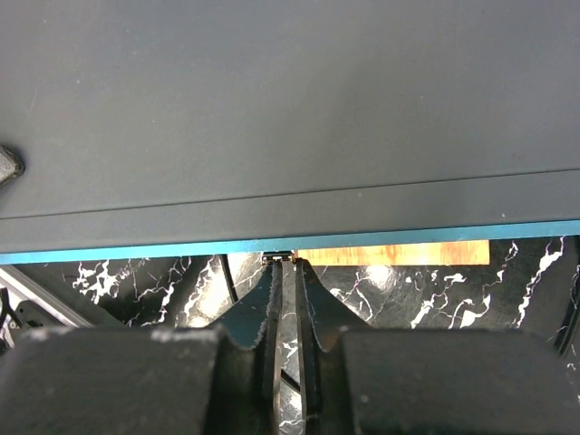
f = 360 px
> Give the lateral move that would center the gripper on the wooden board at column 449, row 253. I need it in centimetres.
right by 18.1 centimeters
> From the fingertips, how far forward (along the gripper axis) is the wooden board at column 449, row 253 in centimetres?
15.1 centimeters
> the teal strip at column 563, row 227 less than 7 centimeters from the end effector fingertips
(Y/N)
N
